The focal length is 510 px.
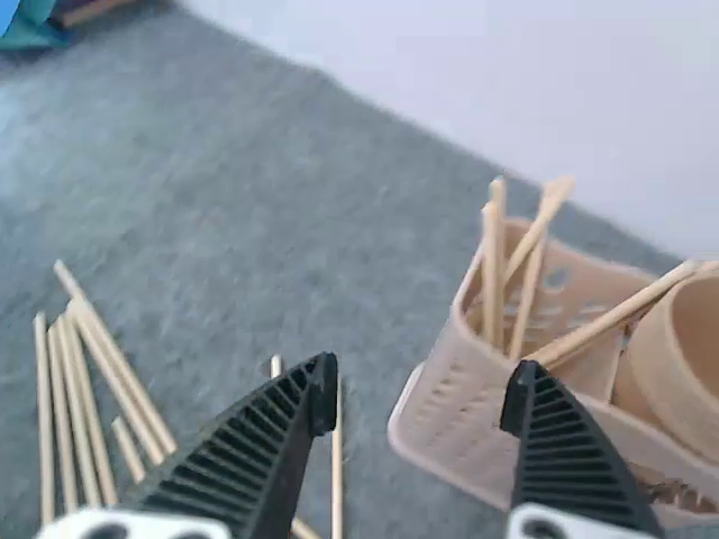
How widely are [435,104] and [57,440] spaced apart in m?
0.410

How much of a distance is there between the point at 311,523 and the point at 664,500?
7.19 inches

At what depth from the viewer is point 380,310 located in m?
0.379

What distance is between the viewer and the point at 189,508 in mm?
79

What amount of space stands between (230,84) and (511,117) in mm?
275

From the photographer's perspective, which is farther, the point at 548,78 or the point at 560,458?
the point at 548,78

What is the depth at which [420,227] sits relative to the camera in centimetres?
43.4

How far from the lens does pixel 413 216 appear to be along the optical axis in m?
0.440

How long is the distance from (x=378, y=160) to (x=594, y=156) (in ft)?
0.630

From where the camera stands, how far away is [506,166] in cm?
49.7

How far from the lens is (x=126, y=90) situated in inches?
18.84

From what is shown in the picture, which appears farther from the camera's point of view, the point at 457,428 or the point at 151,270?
the point at 151,270

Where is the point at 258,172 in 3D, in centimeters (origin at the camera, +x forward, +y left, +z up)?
(44.3, 9.7, 8.6)

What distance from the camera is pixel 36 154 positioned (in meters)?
0.418

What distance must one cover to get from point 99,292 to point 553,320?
299mm

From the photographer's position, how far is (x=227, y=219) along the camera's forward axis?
1.341ft

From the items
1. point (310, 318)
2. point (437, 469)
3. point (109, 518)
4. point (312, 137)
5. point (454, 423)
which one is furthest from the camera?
point (312, 137)

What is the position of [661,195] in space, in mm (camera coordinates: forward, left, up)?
(438, -250, 64)

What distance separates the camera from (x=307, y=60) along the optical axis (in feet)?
1.757

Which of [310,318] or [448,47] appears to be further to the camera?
[448,47]

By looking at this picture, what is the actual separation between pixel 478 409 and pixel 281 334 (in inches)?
6.69

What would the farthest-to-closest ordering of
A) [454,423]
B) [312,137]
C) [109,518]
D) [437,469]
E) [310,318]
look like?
1. [312,137]
2. [310,318]
3. [437,469]
4. [454,423]
5. [109,518]

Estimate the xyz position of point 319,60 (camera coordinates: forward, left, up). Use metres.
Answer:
(0.528, 0.053, 0.219)
